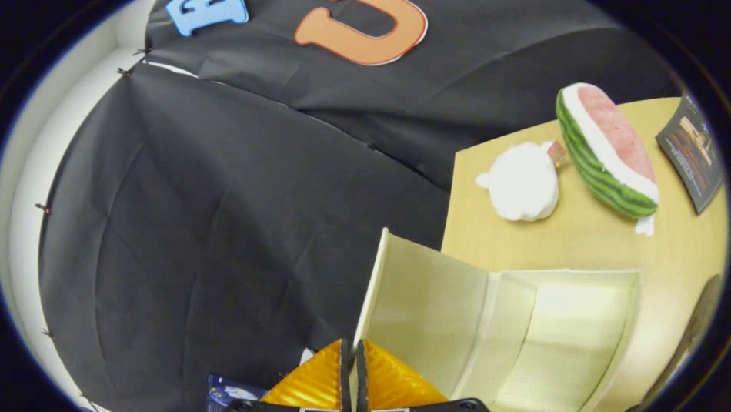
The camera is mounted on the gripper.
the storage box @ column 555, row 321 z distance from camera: 25.7 cm
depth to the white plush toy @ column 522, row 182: 38.4 cm
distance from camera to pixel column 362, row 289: 92.4 cm
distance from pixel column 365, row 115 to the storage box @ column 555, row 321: 85.2 cm
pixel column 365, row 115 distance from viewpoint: 82.5 cm
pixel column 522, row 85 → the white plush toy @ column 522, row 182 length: 37.2 cm
